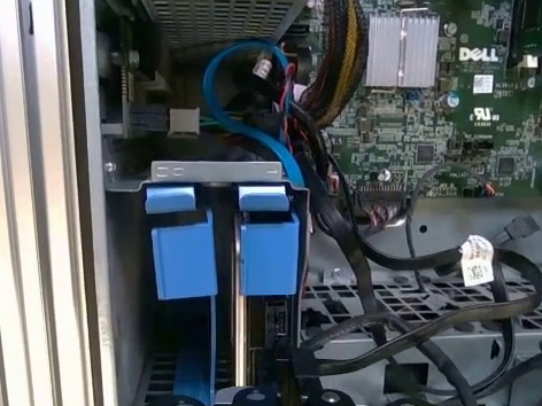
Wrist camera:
Q: The disk @ 245,313 — depth? Give it in cm.
A: 16.8
Q: Tell me how far into the scene point 208,391 sits, measured from the camera. Give it in cm.
A: 21.1
Q: Tell which is farther away: point 119,333 or point 404,224.
A: point 404,224
Q: How much more distant than point 95,102 is point 379,205? Give it in cm.
A: 16.8
Q: How far off is point 411,18 from whoever took this picture? Give it in cm.
A: 28.2
Q: How far from the camera would you say point 513,30 is? Give it in cm.
A: 29.5
